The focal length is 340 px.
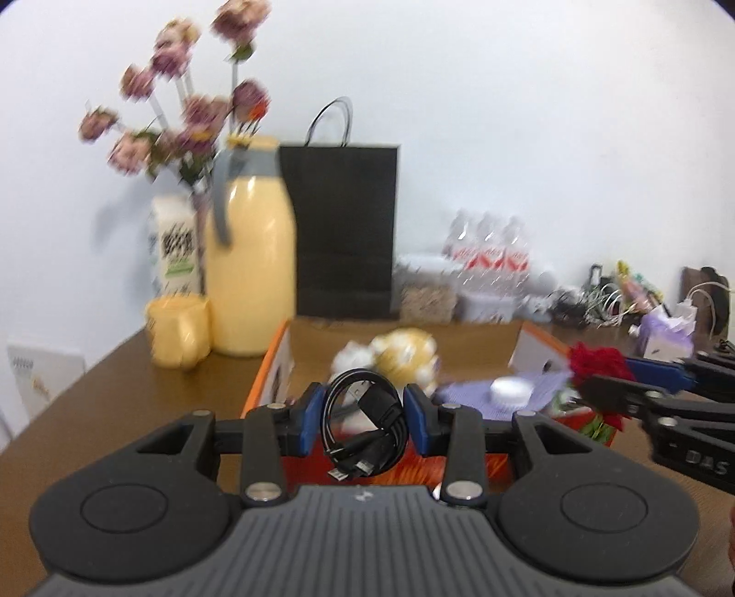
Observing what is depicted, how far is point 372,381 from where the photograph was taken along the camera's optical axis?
0.149 m

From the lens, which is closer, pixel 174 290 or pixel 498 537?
pixel 498 537

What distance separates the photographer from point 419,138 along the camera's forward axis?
0.649 metres

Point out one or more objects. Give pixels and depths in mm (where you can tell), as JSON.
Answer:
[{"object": "yellow thermos jug", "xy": [251, 267], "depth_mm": 446}, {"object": "red cardboard box", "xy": [276, 368]}, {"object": "yellow plush toy", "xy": [407, 352], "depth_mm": 302}, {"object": "coiled black USB cable", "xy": [368, 427]}, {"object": "white lid", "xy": [508, 389], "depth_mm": 292}, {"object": "purple cloth", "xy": [464, 395]}]

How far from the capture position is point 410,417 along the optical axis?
120mm

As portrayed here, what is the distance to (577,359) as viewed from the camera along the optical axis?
179 mm

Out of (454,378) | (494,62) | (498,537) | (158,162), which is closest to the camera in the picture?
(498,537)

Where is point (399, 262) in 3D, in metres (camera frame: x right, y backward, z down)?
(0.060, -0.599, -0.079)

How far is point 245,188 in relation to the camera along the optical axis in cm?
42.8

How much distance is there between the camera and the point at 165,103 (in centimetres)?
56.9

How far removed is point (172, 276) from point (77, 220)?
443 mm

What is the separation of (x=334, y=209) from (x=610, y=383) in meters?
0.512

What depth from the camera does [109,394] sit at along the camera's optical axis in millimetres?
326

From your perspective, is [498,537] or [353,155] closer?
[498,537]

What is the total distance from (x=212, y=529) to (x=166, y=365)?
448 mm

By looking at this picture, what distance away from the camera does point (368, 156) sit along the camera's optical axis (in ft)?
1.804

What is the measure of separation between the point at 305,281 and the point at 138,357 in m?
0.316

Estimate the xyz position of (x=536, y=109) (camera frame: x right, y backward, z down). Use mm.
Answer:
(405, -640, -469)
